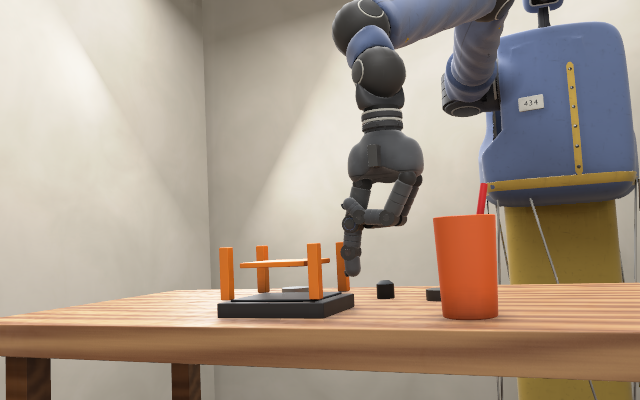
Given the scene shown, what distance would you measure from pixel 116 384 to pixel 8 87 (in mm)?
1196

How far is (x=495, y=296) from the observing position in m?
0.723

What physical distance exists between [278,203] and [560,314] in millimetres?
2276

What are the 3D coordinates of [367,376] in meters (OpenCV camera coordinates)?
(0.225, 0.836, 2.715)

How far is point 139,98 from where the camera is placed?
2549 mm

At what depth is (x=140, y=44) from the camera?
8.473ft

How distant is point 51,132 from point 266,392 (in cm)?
163.4

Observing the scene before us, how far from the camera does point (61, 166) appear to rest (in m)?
2.112

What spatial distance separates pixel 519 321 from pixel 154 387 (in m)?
2.163

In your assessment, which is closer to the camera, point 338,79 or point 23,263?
point 23,263

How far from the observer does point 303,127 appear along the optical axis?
2908 mm

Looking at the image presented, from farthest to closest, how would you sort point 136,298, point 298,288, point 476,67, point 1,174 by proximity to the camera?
1. point 1,174
2. point 476,67
3. point 136,298
4. point 298,288

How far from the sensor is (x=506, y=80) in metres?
1.600

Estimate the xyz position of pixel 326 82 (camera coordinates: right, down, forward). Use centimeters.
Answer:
(3.3, -58.9, 287.3)

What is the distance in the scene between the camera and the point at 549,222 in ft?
5.702

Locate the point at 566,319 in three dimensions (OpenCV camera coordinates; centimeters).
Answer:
(29.3, 14.2, 68.3)

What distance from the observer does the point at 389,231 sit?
2.712 m

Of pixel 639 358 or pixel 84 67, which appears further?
pixel 84 67

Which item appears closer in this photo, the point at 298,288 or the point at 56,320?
the point at 56,320

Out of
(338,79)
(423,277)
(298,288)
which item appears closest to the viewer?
(298,288)

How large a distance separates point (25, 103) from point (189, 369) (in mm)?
1198

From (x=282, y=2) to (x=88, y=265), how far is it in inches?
65.24

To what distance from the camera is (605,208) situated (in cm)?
169.4
